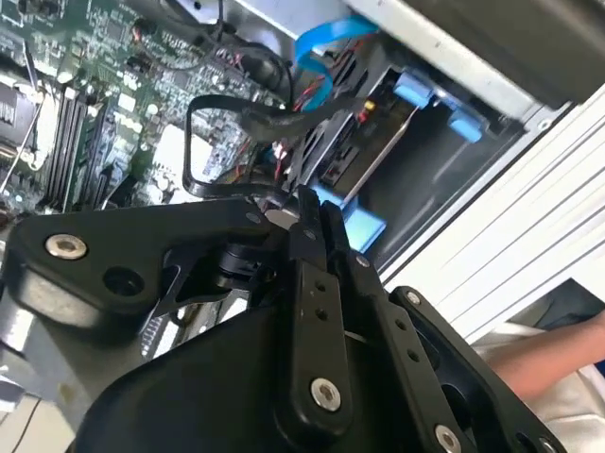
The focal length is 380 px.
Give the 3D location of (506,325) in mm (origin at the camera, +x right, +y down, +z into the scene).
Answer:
(383, 188, 694)

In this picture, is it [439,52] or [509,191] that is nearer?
[439,52]

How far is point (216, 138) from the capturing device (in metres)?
0.340

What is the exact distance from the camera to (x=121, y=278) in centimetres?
7.3

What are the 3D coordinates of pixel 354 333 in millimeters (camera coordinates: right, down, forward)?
(13, 28, 94)

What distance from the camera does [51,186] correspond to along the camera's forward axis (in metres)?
0.378

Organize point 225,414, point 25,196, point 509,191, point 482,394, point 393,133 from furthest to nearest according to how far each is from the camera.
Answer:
point 25,196 → point 509,191 → point 393,133 → point 482,394 → point 225,414

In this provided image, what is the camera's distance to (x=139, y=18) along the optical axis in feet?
0.929

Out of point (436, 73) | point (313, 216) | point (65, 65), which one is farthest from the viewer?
point (65, 65)

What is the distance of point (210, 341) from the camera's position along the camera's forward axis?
0.074 m

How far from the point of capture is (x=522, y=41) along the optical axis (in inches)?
5.66

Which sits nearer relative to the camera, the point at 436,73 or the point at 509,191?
the point at 436,73

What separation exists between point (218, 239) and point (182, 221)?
11mm

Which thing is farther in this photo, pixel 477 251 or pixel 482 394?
pixel 477 251

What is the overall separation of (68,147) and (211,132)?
133 mm

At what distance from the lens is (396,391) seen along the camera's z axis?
0.076 metres

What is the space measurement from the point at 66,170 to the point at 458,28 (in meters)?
0.356

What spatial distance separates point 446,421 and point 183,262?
0.223 feet

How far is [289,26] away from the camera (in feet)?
0.690

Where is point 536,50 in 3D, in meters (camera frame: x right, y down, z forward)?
(0.092, -0.068, 0.145)

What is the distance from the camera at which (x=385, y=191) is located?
27.2 cm

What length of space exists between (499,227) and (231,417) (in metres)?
0.403

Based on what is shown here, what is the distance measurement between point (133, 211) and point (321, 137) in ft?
0.530
